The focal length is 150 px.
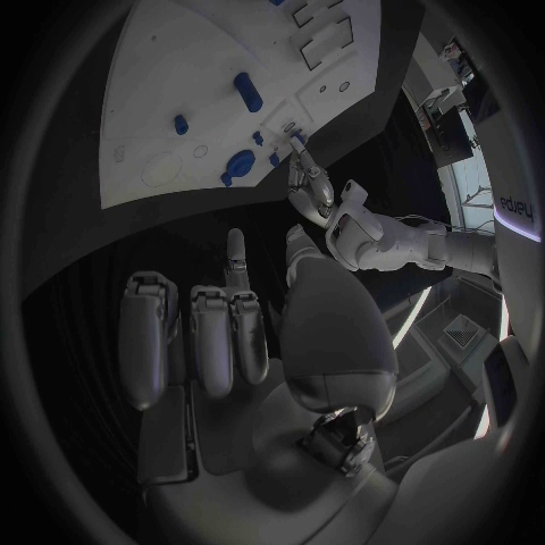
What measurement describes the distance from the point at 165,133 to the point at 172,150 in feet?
0.14

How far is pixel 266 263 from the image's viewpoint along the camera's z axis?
32.46 inches

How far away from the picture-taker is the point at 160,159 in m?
0.15

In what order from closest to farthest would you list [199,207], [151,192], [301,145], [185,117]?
[185,117]
[151,192]
[301,145]
[199,207]

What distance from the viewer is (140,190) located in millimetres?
165

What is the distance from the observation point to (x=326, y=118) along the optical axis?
0.26m

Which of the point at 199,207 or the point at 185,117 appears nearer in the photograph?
the point at 185,117

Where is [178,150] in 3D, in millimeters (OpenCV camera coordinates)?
(-123, -132, 160)

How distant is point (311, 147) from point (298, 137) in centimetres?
14.7

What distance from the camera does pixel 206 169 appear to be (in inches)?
9.32

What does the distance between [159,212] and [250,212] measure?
559 mm

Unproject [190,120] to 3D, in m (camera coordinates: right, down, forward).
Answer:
(-0.087, -0.133, 0.122)

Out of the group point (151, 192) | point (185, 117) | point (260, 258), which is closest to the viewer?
point (185, 117)

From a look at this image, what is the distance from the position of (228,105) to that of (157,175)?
0.425ft

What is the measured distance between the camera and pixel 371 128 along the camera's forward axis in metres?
0.40

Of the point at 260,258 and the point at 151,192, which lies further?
the point at 260,258

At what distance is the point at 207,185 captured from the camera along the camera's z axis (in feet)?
0.93

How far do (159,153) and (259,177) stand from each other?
0.29 metres

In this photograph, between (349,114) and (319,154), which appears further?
(319,154)

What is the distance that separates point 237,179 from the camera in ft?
1.12

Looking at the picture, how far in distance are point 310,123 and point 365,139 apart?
0.43 m

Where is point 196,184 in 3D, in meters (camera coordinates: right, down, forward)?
(-0.141, -0.136, 0.259)

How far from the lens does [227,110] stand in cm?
14.0
